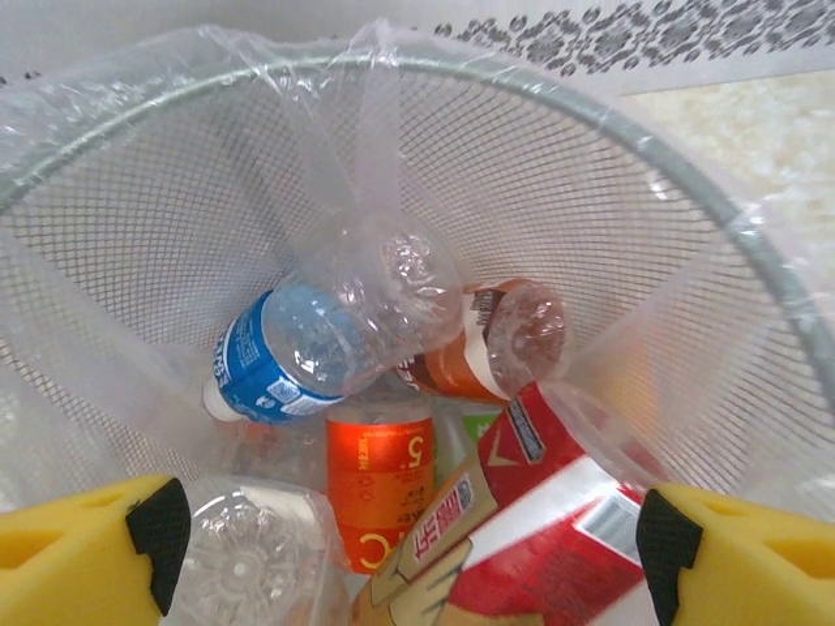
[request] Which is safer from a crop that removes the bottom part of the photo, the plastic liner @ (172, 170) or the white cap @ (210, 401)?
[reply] the plastic liner
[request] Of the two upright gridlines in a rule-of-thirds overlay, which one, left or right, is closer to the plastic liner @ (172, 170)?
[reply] left
